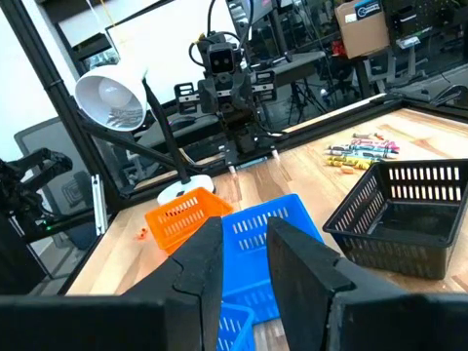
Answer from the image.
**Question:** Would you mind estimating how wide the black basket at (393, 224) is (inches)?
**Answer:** 4.6

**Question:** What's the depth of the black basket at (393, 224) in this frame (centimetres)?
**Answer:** 37.2

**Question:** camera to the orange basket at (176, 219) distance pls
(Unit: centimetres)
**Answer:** 55.9

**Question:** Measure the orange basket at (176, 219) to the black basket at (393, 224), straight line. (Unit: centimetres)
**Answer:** 33.8

